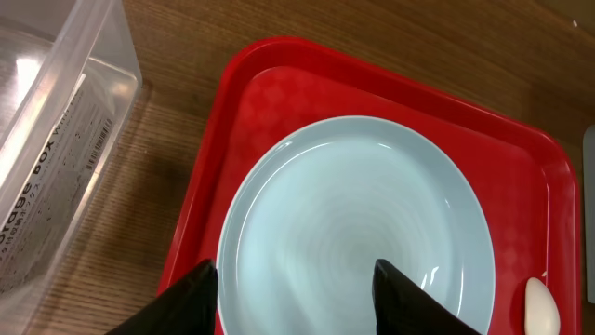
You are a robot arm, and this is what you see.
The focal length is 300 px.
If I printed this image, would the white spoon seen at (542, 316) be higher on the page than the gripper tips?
No.
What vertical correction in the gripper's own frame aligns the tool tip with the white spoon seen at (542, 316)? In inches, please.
The up/down move of the end effector in its own frame that lines it up with the white spoon seen at (542, 316) is 5.0 inches down.
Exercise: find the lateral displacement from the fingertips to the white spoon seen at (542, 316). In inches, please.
For the white spoon seen at (542, 316): 7.3 inches right.
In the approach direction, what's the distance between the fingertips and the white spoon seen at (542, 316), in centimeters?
It's 8.3 centimeters.
